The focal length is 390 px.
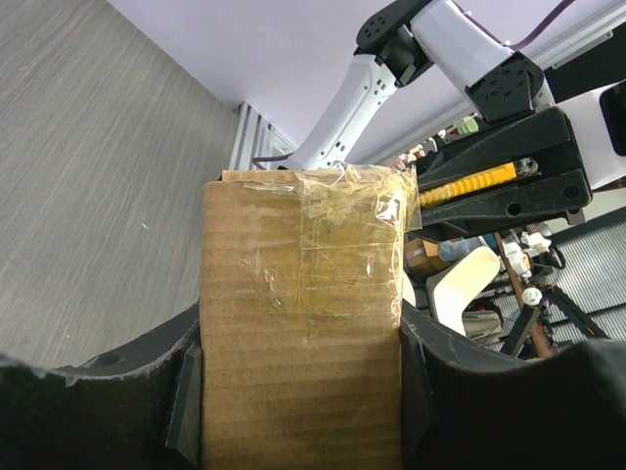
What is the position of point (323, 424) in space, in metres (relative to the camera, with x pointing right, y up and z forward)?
(0.002, -0.045, 0.092)

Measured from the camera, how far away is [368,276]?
9.8cm

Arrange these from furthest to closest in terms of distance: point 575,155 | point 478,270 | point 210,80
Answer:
point 478,270 → point 210,80 → point 575,155

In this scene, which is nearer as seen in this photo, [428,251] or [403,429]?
[403,429]

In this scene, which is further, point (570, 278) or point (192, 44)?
point (570, 278)

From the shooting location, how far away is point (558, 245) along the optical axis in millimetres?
3618

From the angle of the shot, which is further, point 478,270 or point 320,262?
point 478,270

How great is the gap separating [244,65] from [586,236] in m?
3.838

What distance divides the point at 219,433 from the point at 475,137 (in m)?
0.246

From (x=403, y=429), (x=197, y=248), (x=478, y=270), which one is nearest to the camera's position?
(x=403, y=429)

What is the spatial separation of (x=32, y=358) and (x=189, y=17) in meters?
0.582

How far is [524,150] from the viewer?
0.232m

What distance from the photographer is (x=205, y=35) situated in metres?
0.681

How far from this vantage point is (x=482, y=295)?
3.637m

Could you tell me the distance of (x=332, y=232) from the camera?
0.323 feet

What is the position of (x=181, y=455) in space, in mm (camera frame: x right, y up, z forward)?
(-26, -43, 75)

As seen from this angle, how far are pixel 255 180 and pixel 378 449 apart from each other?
0.073 meters

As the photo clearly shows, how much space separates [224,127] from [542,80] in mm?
528

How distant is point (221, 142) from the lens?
0.683 metres

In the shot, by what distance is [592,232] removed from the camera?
11.393 ft

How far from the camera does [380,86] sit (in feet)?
1.738

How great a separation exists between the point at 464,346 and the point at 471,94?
1.164 feet

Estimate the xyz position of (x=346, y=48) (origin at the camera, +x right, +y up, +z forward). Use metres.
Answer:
(0.062, 0.353, 0.717)
